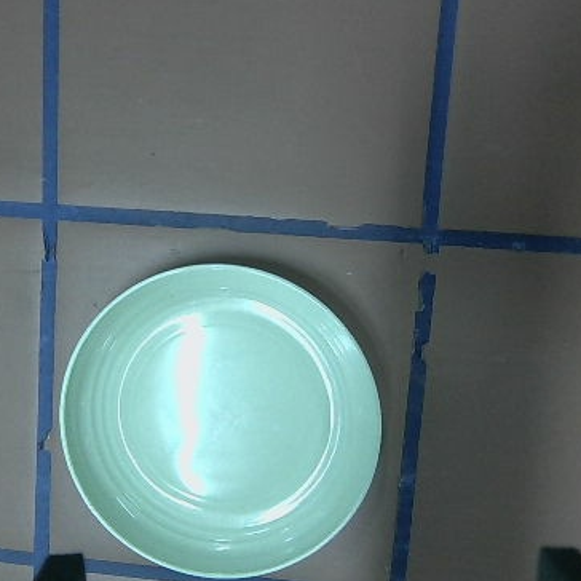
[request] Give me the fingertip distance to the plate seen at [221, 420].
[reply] 32.4 cm
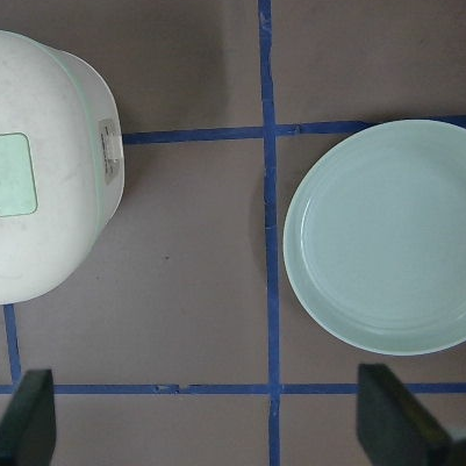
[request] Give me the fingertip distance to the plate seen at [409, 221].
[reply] 35.6 cm
